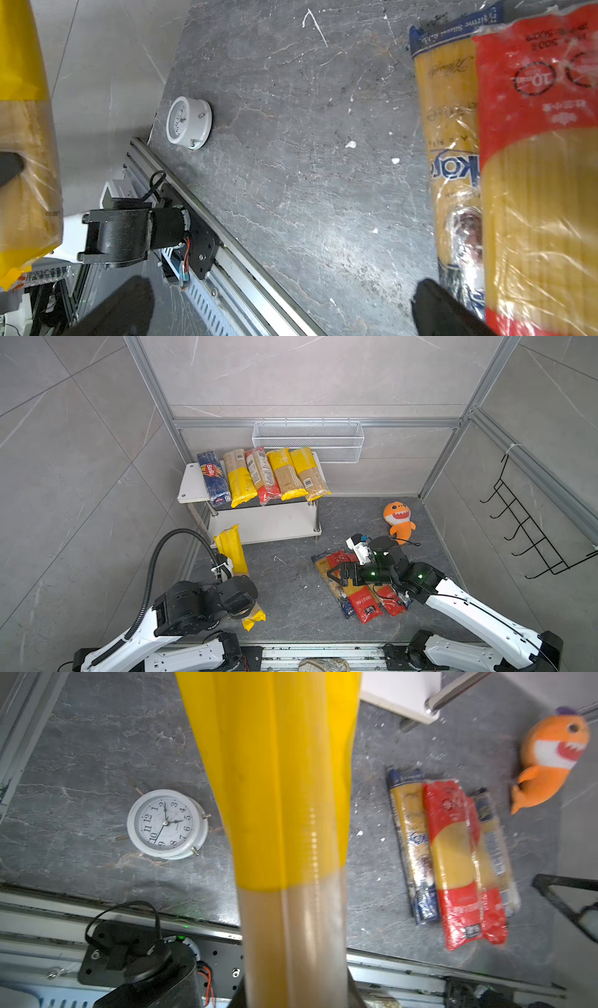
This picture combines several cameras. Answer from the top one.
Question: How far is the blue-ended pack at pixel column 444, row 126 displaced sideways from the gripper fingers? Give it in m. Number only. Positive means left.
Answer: -0.140

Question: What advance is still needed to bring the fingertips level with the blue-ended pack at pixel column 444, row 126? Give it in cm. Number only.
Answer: 14.5

